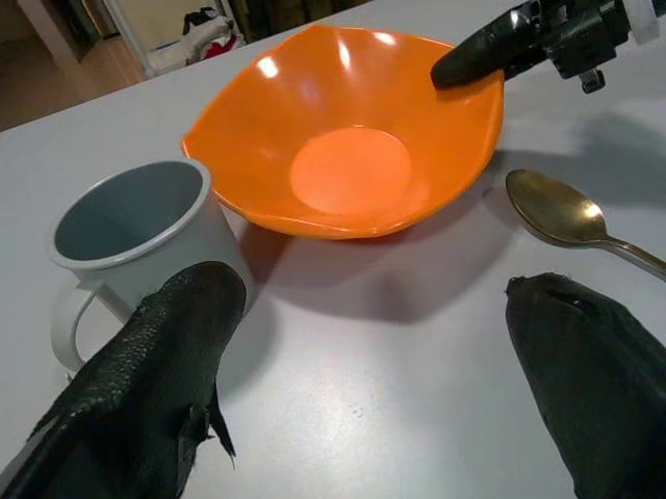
Under 130 millimeters from the camera, point (536, 244)? True or false?
False.
what depth is point (365, 276) at
I need it in mm.
About 260 millimeters.
Seen from the camera, which is farther off, point (331, 435) or point (642, 243)?
Point (642, 243).
Let me check the distance from point (642, 243) to point (331, 435). I need it in mm.
About 198 millimeters.
